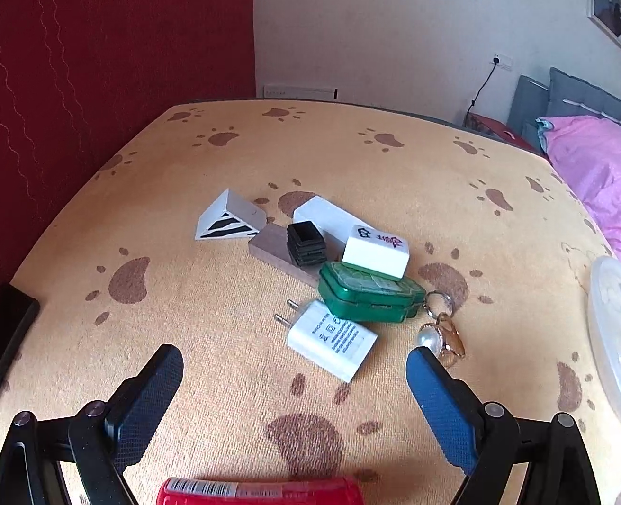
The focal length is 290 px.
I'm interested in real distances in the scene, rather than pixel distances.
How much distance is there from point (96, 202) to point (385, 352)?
1.037 ft

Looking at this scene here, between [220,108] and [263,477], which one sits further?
[220,108]

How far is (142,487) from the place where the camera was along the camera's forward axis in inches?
3.82

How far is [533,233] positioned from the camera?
10.48 inches

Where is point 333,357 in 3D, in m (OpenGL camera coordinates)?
(0.013, -0.055, -0.145)

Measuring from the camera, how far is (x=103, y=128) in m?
0.308

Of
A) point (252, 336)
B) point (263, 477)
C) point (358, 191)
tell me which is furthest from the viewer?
point (358, 191)

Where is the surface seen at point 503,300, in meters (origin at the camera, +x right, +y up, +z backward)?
(0.160, -0.037, -0.200)

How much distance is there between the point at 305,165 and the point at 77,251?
0.247 metres

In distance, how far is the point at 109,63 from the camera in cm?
28.4

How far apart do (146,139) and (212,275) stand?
0.980ft

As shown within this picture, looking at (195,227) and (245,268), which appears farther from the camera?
(195,227)

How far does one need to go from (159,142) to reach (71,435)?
15.41 inches

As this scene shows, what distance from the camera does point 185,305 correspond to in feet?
0.590

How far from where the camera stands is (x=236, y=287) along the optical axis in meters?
0.193

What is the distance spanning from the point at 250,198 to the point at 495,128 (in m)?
1.542

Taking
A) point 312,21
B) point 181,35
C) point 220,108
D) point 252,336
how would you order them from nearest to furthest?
point 252,336
point 220,108
point 181,35
point 312,21

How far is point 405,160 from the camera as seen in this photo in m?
0.333

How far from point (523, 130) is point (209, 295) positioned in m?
1.857

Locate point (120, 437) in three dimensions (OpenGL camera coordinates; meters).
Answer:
(-0.050, -0.049, -0.054)

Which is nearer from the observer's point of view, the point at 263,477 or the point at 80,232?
the point at 263,477

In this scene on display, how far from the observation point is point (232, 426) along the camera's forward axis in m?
0.131

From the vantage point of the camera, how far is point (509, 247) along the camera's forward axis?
0.244 meters
